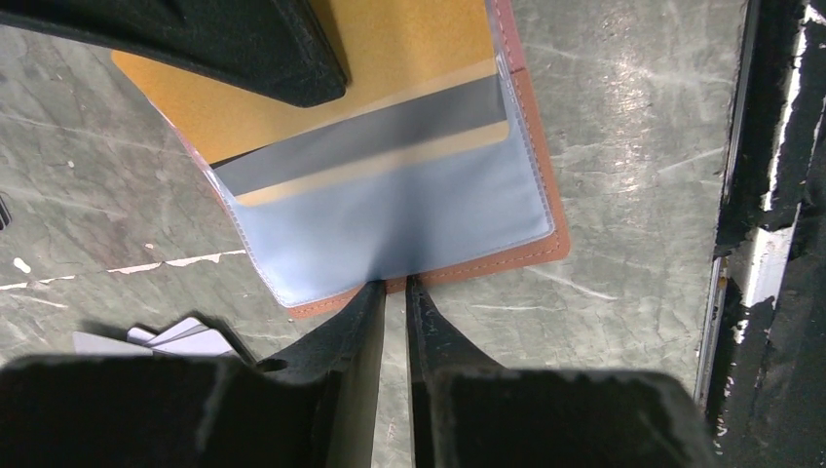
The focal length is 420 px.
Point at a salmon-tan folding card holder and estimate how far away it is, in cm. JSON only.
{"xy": [388, 184], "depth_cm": 12.1}
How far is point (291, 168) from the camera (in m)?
0.119
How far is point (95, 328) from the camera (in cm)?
18.2
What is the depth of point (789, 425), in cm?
16.5
